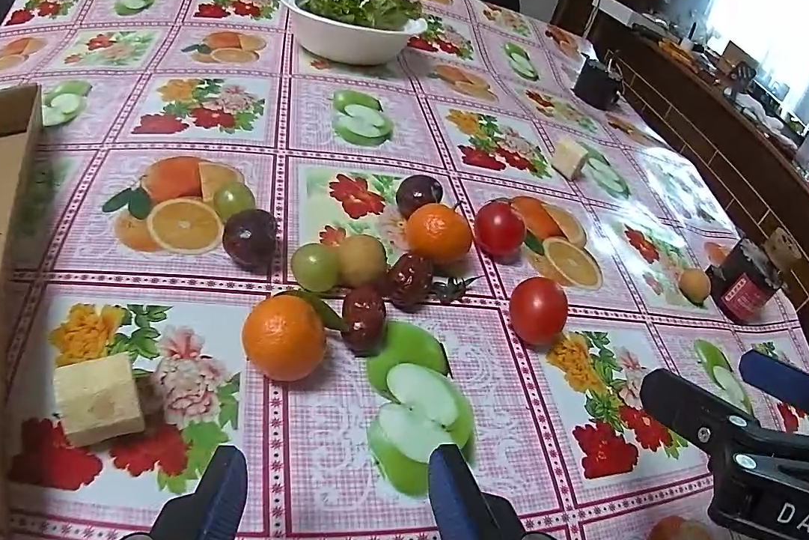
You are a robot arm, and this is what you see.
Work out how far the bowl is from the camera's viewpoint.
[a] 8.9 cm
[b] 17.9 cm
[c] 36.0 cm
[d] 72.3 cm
[c]
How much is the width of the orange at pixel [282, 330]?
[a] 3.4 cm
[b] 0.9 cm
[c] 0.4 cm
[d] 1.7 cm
[a]
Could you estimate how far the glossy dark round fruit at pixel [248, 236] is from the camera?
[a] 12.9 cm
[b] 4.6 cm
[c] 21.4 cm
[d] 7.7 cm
[c]
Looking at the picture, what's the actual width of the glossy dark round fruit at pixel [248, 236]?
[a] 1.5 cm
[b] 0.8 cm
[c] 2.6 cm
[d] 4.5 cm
[c]
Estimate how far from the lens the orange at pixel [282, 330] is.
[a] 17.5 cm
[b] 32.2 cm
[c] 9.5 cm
[a]
